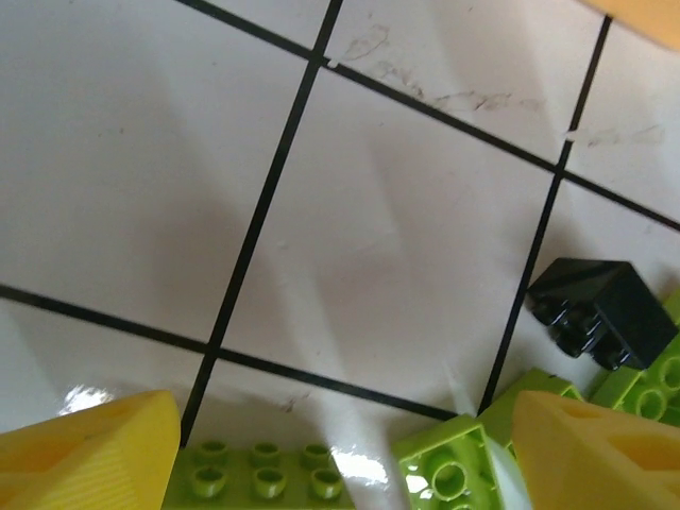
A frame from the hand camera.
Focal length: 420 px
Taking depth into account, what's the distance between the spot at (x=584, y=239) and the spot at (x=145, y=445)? 162 mm
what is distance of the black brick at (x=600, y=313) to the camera 129 mm
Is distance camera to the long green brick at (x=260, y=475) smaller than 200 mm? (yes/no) Yes
